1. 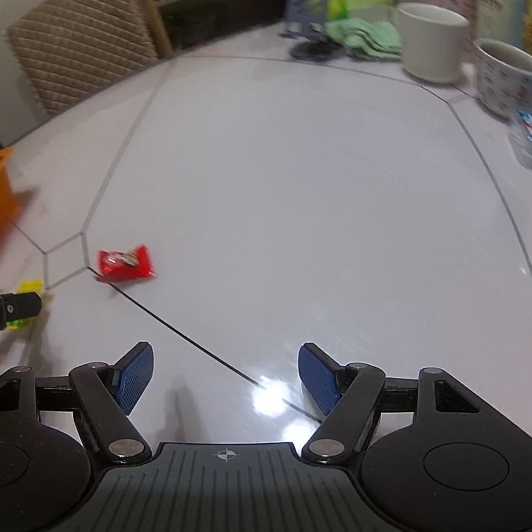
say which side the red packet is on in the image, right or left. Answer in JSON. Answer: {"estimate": "left"}
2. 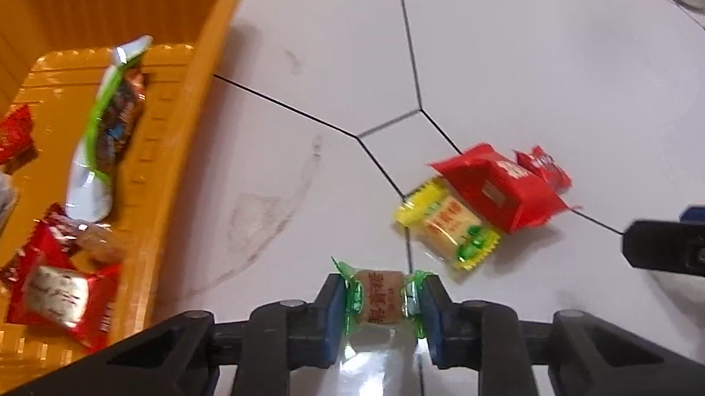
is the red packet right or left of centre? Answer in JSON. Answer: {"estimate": "right"}
